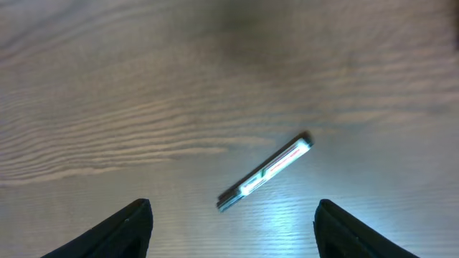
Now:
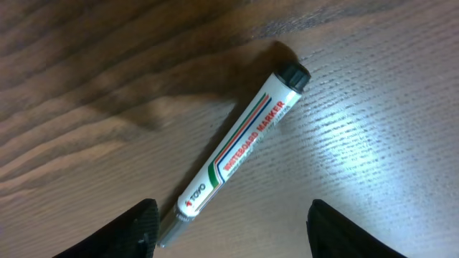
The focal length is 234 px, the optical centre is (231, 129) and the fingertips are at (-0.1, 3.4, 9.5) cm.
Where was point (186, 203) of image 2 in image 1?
[244, 185]
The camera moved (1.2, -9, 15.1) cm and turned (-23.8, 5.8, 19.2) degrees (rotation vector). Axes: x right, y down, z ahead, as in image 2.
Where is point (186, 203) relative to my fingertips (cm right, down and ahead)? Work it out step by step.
In image 1: (244, 185)
Lens distortion: small
With the camera's turn undone = (244, 185) rotated by (23.8, -5.8, -19.2) degrees = (222, 85)
Disparity in y = 85 - 203 = -118 px
Pixels from centre = 85 - 129 = -44 px
Depth = (focal length * move down - pixels from centre * move ahead) / disparity = (234 * (-9) - (-44) * 15.1) / (-118) = (-2106 - (-664.4)) / (-118) = -1441.6 / (-118) = 12.2 cm
Right of the camera = (x - centre x) * depth / focal length = (186 - 231) * 12.2 / 234 = -2.3 cm
Down from the camera = (y - centre y) * depth / focal length = (203 - 129) * 12.2 / 234 = 3.9 cm
Offset = (right, down, depth) - fingertips = (-2.3, 3.9, 12.2) - (-0.1, 3.4, 9.5) = (-2.2, 0.5, 2.7) cm
Would the fingertips close on that exact spot? no
